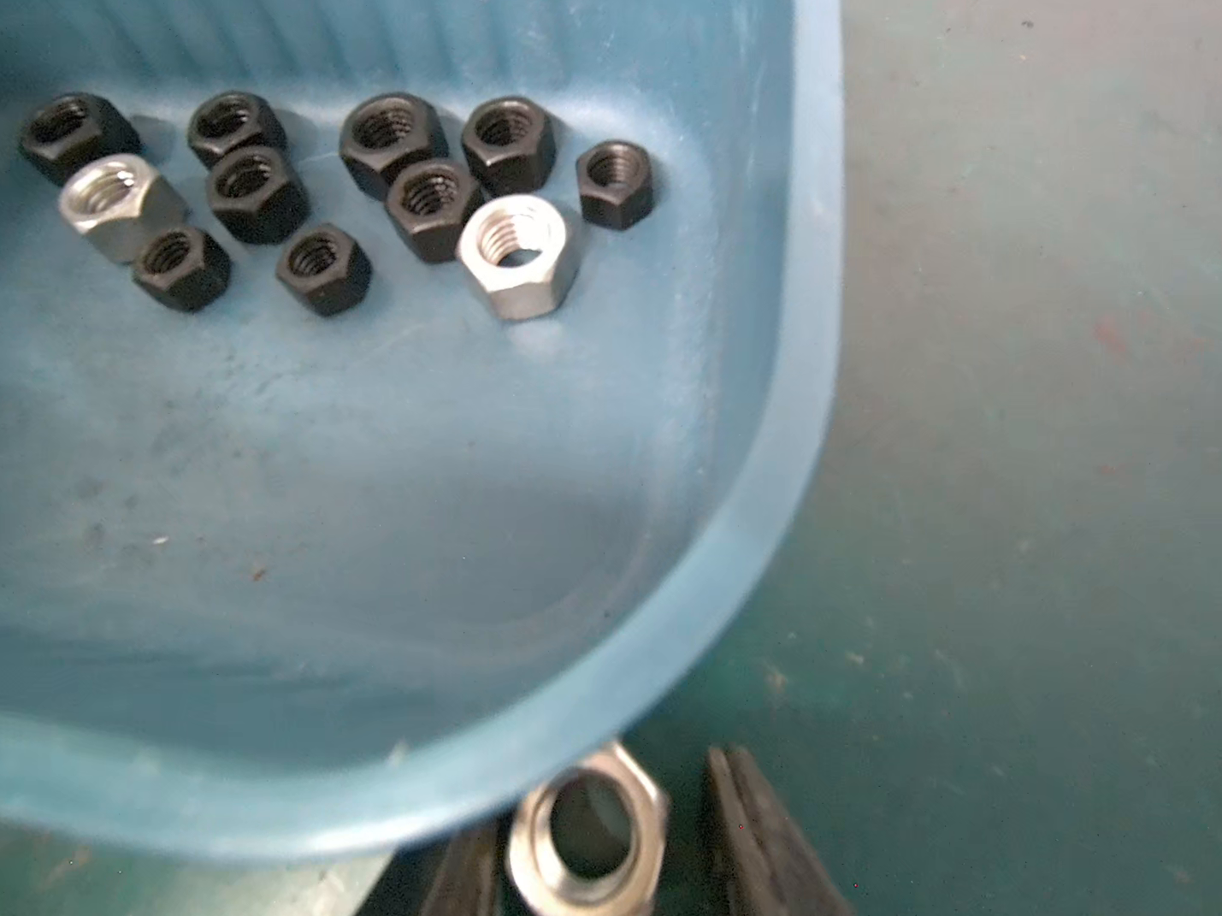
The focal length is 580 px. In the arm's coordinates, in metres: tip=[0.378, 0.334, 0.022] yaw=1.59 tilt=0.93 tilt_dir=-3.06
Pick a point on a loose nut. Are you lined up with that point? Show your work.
Loose nut: pixel (587, 910)
Going straight down, the gripper lands at: (587, 785)
Error right in the picture ≈ 0.001 m
Error up in the picture ≈ -0.015 m
Picture right, in the arm's axes = (cos(yaw), sin(yaw)) = (cos(1.59), sin(1.59)) = (-0.019, 1.000)
Picture up, in the arm's axes = (-sin(yaw), cos(yaw)) = (-1.000, -0.019)
Move = error right * picture right + error up * picture up = 0.001 * (-0.019, 1.000) + (-0.015) * (-1.000, -0.019) = (0.015, 0.001) m
New position = tip + move = (0.378, 0.334) + (0.015, 0.001) = (0.393, 0.335) m
Distance to move = sqrt(0.015^2 + 0.001^2) = 0.015 m
Lined up (within 0.02 m)? 0.015 < 0.02, so yes
